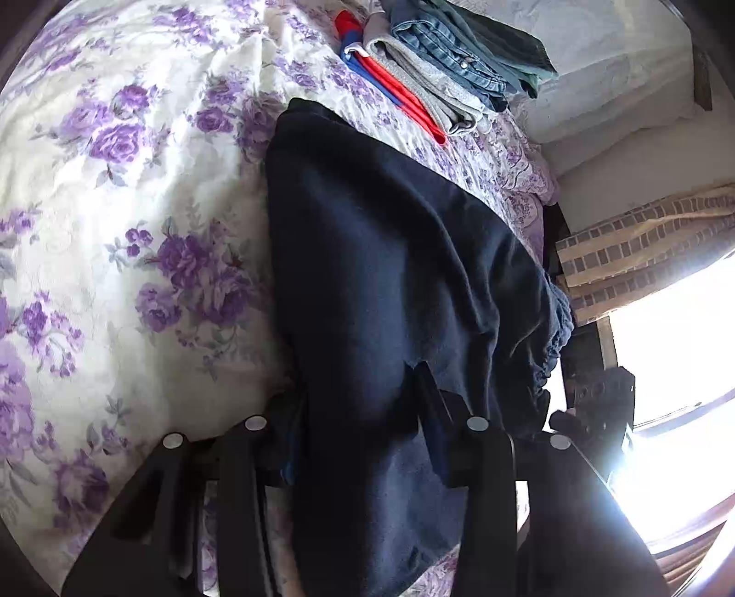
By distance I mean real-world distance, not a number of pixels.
The estimated distance from the spot at pixel (375, 503) to the spot at pixel (478, 93) is 17.3 inches.
Measured from the camera, the spot at pixel (230, 340) is 3.5 inches away.
The estimated depth of the spot at pixel (416, 504) from the camera is 3.9 inches.
The depth at the spot at pixel (458, 463) is 2.5 inches.
Between the spot at pixel (421, 222) and the spot at pixel (524, 266), the nearer to the camera turns out to be the spot at pixel (421, 222).
